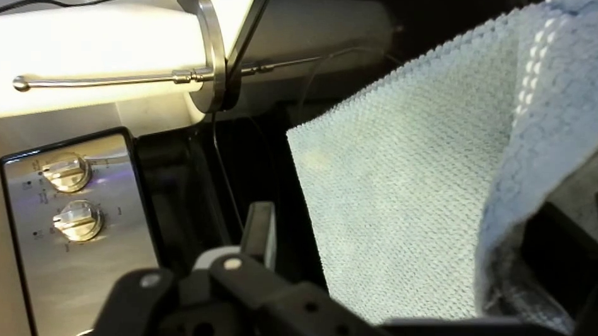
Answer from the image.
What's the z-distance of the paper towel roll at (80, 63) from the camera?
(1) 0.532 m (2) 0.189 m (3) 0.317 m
1
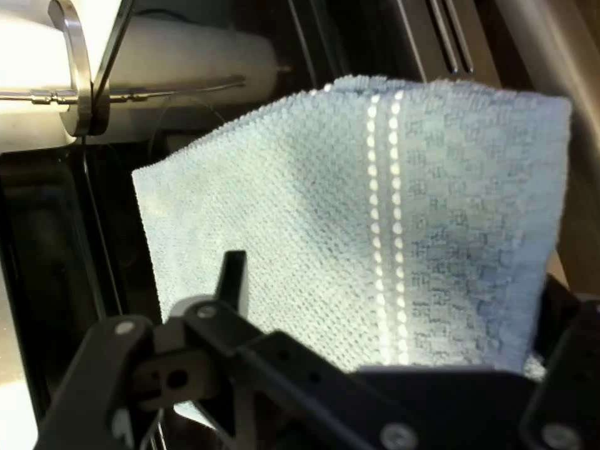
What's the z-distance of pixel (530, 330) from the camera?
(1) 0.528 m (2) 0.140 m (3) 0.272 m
2
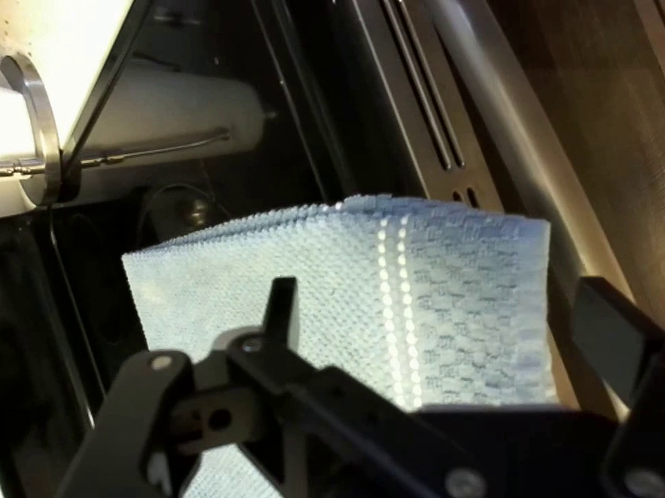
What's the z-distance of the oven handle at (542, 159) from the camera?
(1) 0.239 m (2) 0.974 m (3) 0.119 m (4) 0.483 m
1
